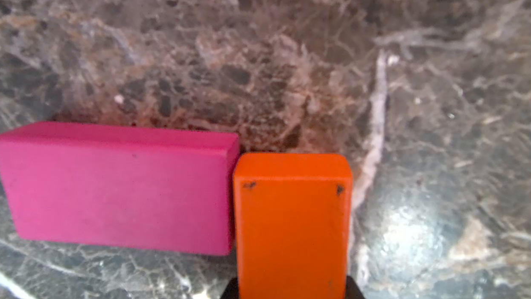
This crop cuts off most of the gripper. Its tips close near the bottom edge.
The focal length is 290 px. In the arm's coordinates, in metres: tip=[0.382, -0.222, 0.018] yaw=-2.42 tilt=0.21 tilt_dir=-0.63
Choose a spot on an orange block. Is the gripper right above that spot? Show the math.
Orange block: at (292, 191)
Going straight down, the gripper lands at: (289, 291)
Offset right in the image ~ 0.002 m
Offset up in the image ~ 0.041 m
Image right, in the arm's axes = (cos(yaw), sin(yaw)) = (cos(-2.42), sin(-2.42)) = (-0.751, -0.661)
Image up, in the arm's axes = (-sin(yaw), cos(yaw)) = (0.661, -0.751)
Move = offset right * image right + offset up * image up = 0.002 * (-0.751, -0.661) + 0.041 * (0.661, -0.751) = (0.026, -0.032) m
New position = tip + move = (0.382, -0.222) + (0.026, -0.032) = (0.408, -0.254) m
Length of the move = sqrt(0.026**2 + (-0.032)**2) = 0.041 m
Lined up (within 0.02 m)? 0.041 >= 0.02, so no
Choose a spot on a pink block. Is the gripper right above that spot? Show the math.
Pink block: at (98, 185)
Going straight down, the gripper lands at: (289, 291)
Offset right in the image ~ -0.048 m
Offset up in the image ~ 0.041 m
Image right, in the arm's axes = (cos(yaw), sin(yaw)) = (cos(-2.42), sin(-2.42)) = (-0.751, -0.661)
Image up, in the arm's axes = (-sin(yaw), cos(yaw)) = (0.661, -0.751)
Move = offset right * image right + offset up * image up = -0.048 * (-0.751, -0.661) + 0.041 * (0.661, -0.751) = (0.063, 0.001) m
New position = tip + move = (0.382, -0.222) + (0.063, 0.001) = (0.445, -0.221) m
Length of the move = sqrt(0.063**2 + 0.001**2) = 0.063 m
Lined up (within 0.02 m)? 0.063 >= 0.02, so no
